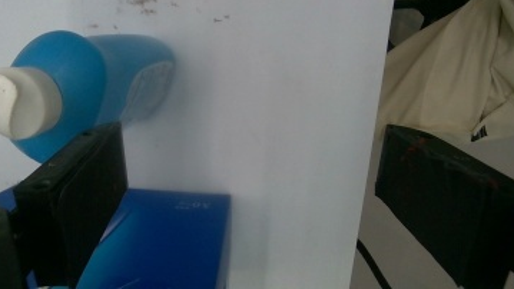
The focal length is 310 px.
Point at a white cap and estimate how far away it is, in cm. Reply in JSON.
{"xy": [19, 105], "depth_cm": 13.1}
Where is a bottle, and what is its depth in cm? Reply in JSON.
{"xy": [80, 82], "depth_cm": 15.7}
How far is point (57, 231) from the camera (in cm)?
6.4
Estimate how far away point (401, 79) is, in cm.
40.8
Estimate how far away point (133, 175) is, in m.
0.342
